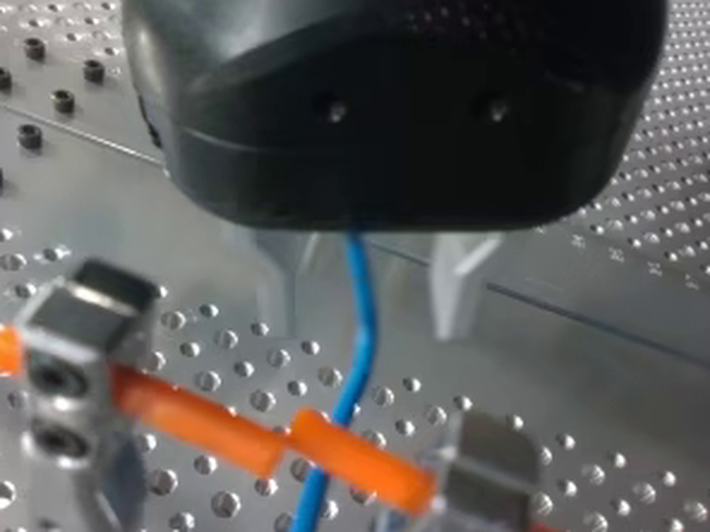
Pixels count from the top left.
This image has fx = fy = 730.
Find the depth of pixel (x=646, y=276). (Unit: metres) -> Roughly 0.363 m.
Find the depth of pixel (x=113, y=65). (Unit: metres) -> Roughly 0.357 m.
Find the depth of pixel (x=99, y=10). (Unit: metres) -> Roughly 0.389 m.
